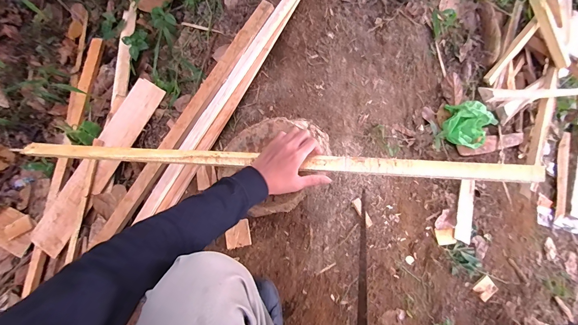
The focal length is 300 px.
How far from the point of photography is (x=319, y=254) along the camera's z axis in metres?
0.72

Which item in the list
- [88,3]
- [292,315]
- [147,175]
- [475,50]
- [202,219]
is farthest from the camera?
[88,3]

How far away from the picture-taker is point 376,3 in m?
0.85

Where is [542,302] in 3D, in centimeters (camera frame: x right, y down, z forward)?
(79.9, 44.1, 95.2)

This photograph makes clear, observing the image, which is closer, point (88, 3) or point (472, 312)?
point (472, 312)

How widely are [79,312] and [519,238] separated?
1.16m

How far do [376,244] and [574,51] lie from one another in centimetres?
107.5

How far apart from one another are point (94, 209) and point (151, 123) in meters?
0.29

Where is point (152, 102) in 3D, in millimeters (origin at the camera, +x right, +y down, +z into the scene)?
(-404, -178, 891)

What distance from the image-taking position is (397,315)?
2.568 ft

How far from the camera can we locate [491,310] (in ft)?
2.94

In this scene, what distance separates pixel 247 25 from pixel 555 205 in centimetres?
126.2

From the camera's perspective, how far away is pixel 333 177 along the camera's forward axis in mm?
748

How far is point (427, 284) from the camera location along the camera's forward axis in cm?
82.8

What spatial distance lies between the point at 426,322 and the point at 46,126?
1333mm

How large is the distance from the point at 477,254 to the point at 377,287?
1.137 feet

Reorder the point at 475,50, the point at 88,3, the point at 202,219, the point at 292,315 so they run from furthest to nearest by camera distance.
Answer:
the point at 88,3 > the point at 475,50 > the point at 292,315 > the point at 202,219

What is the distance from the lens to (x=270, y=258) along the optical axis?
702 mm

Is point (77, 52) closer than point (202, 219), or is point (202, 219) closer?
point (202, 219)

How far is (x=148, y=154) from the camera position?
601mm

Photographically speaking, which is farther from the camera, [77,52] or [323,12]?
[77,52]

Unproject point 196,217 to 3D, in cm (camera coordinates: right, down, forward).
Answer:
(-13.2, 7.8, 42.8)

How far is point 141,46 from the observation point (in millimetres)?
914
